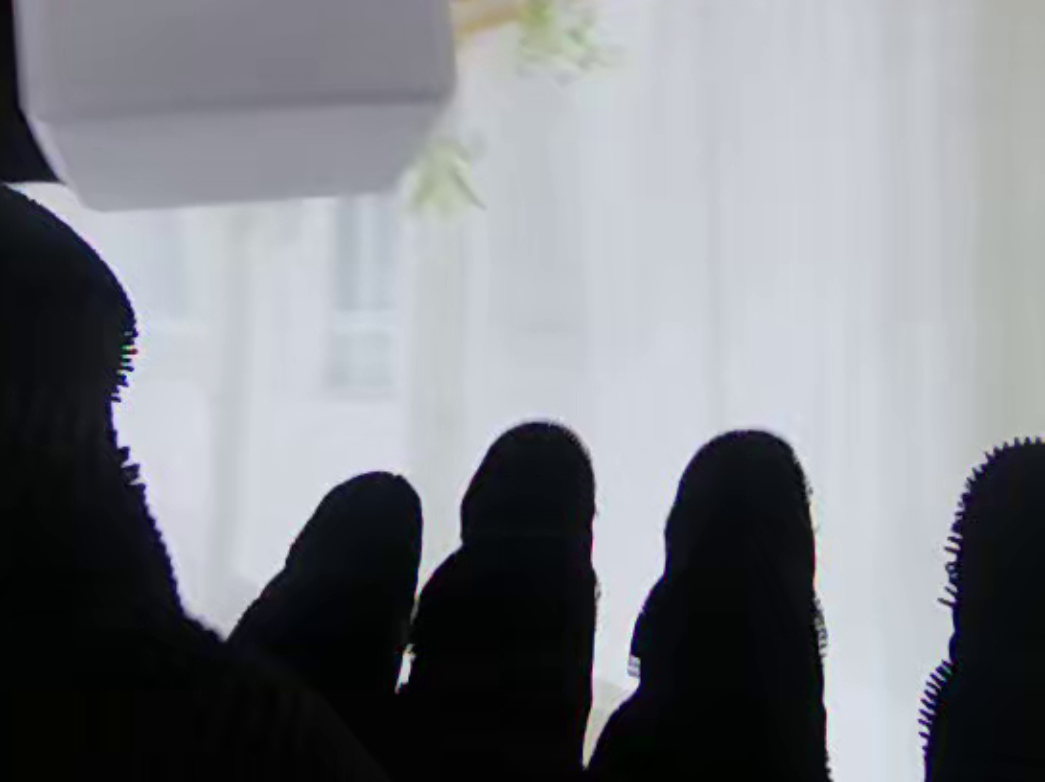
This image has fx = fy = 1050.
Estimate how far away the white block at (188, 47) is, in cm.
14.8
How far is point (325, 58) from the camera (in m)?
0.151
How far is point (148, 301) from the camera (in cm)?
84.9
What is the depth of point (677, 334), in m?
0.515
